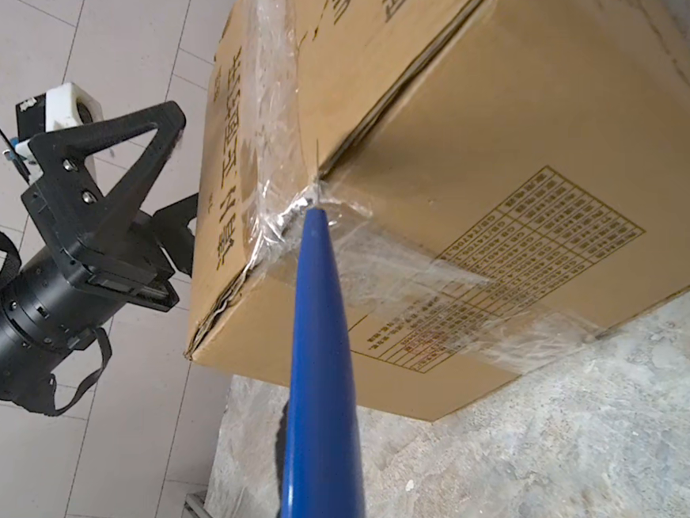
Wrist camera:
**Question:** Pixel (164, 234) vs pixel (550, 93): is the first one farther from the camera?
**Answer:** Yes

**Question:** Which has the larger distance to the camera, pixel (561, 67) or pixel (652, 268)?
**Answer:** pixel (652, 268)

**Question:** Need depth of pixel (251, 325) from the camera. In inches, please. Digits only.
**Answer:** 9.5

**Question:** Please estimate how far pixel (561, 67) lies from pixel (550, 93). In inches, please. Digits only.
**Answer:** 0.3

**Question:** How far does pixel (622, 403) lie from the point of view of this shot (inches)? Digits only.
**Answer:** 10.4

**Question:** Pixel (164, 234) is how far from pixel (251, 325) (inches)? Digits only.
**Answer:** 6.5

